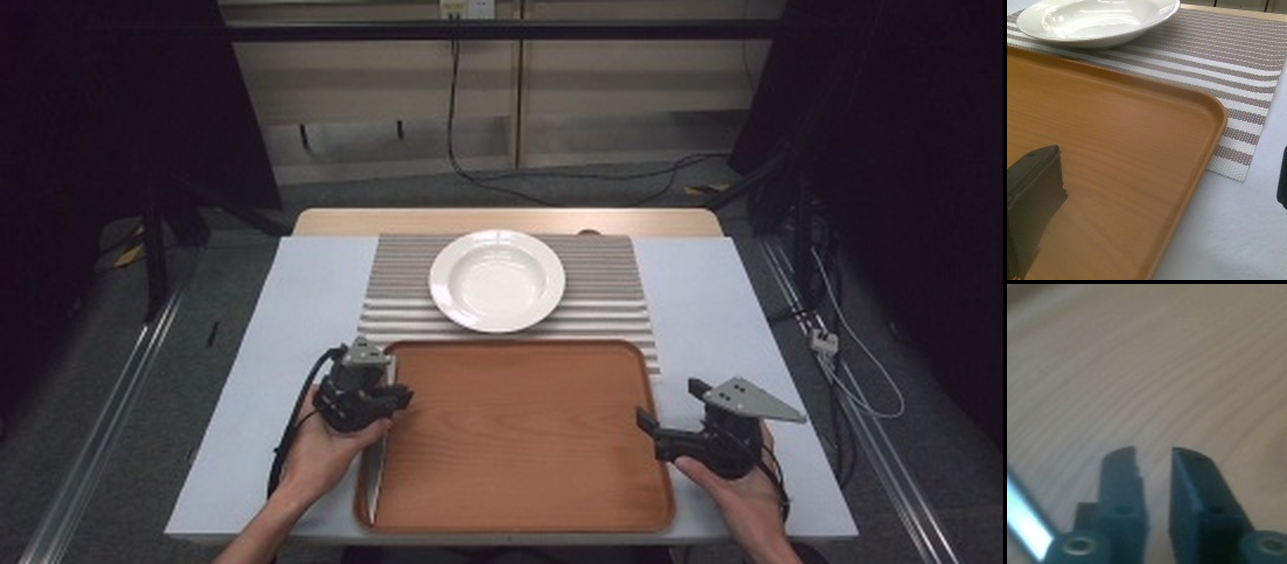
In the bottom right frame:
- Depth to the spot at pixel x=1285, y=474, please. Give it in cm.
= 14.4
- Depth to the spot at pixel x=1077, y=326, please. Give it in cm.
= 16.1
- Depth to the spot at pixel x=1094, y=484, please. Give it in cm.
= 13.2
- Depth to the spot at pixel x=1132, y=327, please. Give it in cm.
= 16.5
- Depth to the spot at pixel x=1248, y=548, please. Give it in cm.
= 7.2
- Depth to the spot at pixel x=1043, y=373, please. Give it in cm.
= 14.9
